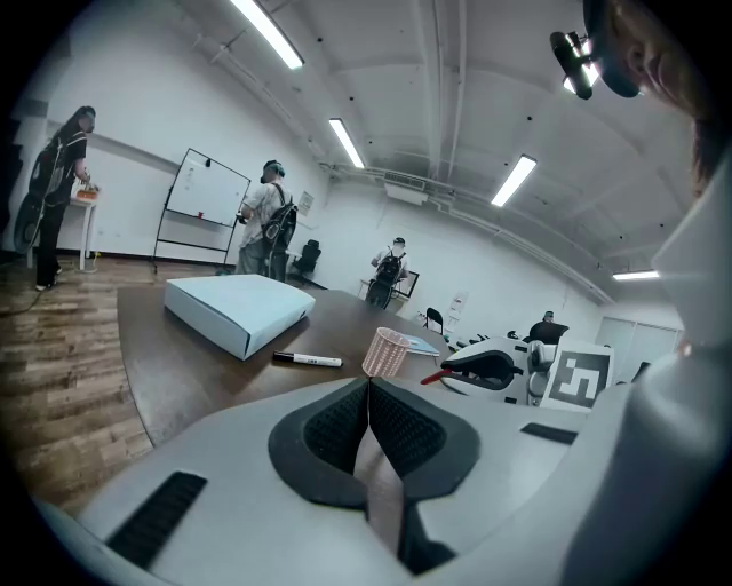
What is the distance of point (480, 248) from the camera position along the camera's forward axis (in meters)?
3.413

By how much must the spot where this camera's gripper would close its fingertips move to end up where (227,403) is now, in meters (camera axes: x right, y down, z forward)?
(-0.184, 0.086, 0.049)

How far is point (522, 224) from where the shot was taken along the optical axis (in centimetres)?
289.8

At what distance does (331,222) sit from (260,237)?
321.2 centimetres

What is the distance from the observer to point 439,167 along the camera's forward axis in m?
2.798

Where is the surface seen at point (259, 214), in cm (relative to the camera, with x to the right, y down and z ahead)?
(-102.5, -74.4, 140.8)

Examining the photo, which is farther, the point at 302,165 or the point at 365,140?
the point at 302,165

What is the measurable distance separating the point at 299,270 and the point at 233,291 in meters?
4.292

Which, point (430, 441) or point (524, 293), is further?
point (524, 293)

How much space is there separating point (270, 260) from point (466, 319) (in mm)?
3801

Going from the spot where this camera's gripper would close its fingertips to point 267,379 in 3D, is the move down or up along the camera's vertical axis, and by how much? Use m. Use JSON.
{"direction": "down", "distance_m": 0.084}

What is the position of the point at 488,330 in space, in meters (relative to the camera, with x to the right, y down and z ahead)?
(2.720, 0.839, 3.334)

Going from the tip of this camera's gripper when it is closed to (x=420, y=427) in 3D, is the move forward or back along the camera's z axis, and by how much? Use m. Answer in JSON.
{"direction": "back", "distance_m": 0.051}

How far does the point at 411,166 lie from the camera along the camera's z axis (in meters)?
3.124

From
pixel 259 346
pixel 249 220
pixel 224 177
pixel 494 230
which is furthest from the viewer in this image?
pixel 494 230

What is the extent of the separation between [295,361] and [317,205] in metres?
4.756

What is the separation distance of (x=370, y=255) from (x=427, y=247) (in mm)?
1347

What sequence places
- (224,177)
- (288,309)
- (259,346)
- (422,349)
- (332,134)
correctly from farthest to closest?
(332,134) > (224,177) > (422,349) > (288,309) > (259,346)

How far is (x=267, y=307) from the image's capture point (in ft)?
1.111

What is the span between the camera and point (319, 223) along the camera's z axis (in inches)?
175.44

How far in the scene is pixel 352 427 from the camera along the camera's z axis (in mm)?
80

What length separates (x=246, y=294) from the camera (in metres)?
0.345

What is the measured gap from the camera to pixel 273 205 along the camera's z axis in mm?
1431

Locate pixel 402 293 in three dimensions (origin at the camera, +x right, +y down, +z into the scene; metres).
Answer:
(0.629, 0.018, 3.034)

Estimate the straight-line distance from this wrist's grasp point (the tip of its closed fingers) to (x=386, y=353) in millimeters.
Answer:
259

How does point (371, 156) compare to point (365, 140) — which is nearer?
point (365, 140)

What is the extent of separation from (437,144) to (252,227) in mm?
2964
